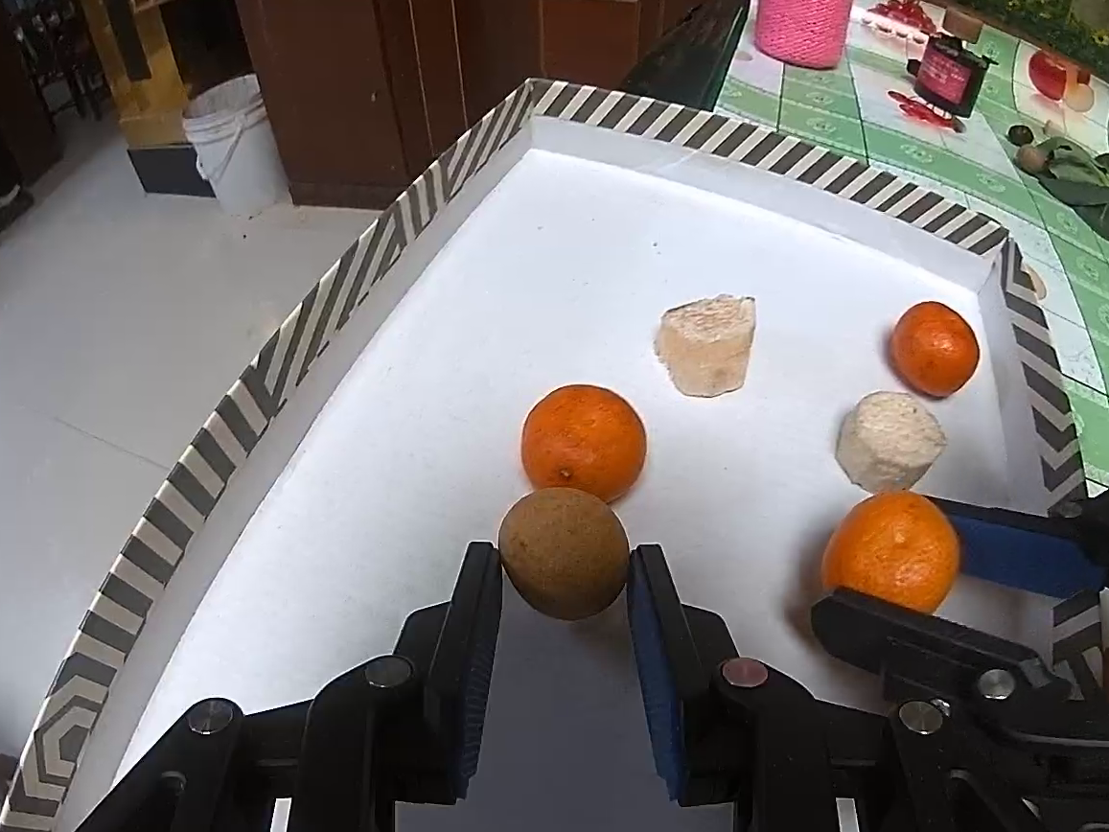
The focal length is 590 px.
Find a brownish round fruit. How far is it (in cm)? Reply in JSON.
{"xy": [560, 539], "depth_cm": 11.4}
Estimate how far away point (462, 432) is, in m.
0.163
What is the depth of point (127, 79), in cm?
129.4
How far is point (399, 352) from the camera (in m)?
0.178
